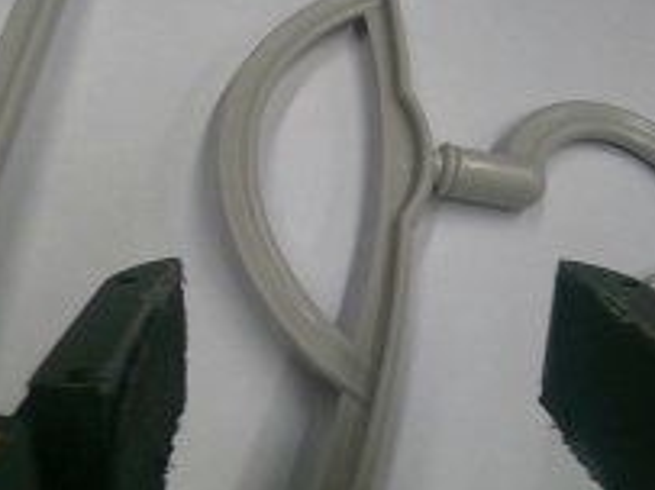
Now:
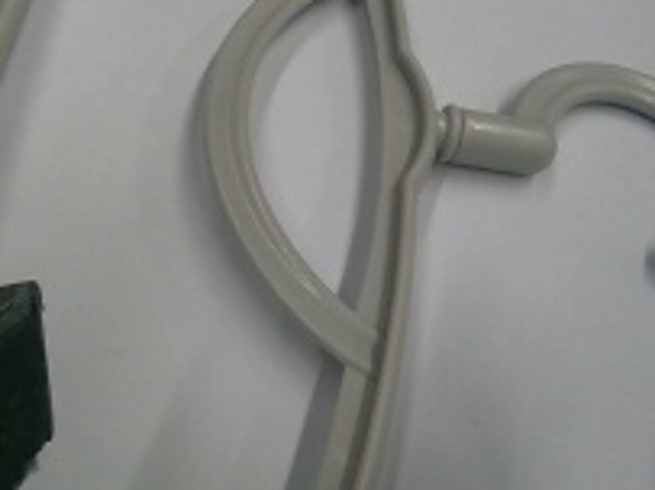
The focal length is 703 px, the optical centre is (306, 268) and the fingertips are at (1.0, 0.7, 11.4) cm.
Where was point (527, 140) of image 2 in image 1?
[518, 178]
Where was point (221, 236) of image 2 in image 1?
[229, 265]
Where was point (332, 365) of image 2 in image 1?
[329, 391]
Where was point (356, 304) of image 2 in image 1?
[353, 334]
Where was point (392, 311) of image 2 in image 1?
[386, 341]
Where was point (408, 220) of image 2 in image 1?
[403, 254]
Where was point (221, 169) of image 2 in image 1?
[230, 200]
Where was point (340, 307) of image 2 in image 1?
[338, 337]
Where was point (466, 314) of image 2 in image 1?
[455, 344]
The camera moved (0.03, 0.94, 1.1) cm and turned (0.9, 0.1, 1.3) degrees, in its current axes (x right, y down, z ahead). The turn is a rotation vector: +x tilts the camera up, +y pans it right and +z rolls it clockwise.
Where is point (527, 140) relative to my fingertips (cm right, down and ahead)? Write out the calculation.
Match in image 1: (518, 178)
Lens distortion: small
Corrected for the turn = (518, 178) rotated by (-0.9, -0.1, -1.3) degrees = (514, 184)
Disparity in y = 184 - 140 = 44 px
Pixels from centre = 184 - 268 = -84 px
Depth = (focal length * move down - pixels from centre * move ahead) / disparity = (703 * 0.94 - (-84) * 1.1) / 44 = (660.82 - (-92.4)) / 44 = 753.22 / 44 = 17.1 cm
Right of the camera = (x - centre x) * depth / focal length = (527 - 306) * 17.1 / 703 = 5.4 cm
Down from the camera = (y - centre y) * depth / focal length = (140 - 268) * 17.1 / 703 = -3.1 cm
From the fingertips = (right, down, depth) - fingertips = (5.4, -3.1, 17.1) - (1.0, 0.7, 11.4) = (4.4, -3.8, 5.7) cm
Would the fingertips close on that exact spot? no
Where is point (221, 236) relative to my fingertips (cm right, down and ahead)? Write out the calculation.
Match in image 1: (229, 265)
Lens distortion: small
Corrected for the turn = (229, 265) rotated by (-0.9, -0.1, -1.3) degrees = (228, 278)
Disparity in y = 278 - 236 = 42 px
Pixels from centre = 278 - 268 = 10 px
Depth = (focal length * move down - pixels from centre * move ahead) / disparity = (703 * 0.94 - 10 * 1.1) / 42 = (660.82 - 11) / 42 = 649.82 / 42 = 15.5 cm
Right of the camera = (x - centre x) * depth / focal length = (221 - 306) * 15.5 / 703 = -1.9 cm
Down from the camera = (y - centre y) * depth / focal length = (236 - 268) * 15.5 / 703 = -0.7 cm
From the fingertips = (right, down, depth) - fingertips = (-1.9, -0.7, 15.5) - (1.0, 0.7, 11.4) = (-2.9, -1.4, 4.1) cm
Would the fingertips close on that exact spot? no
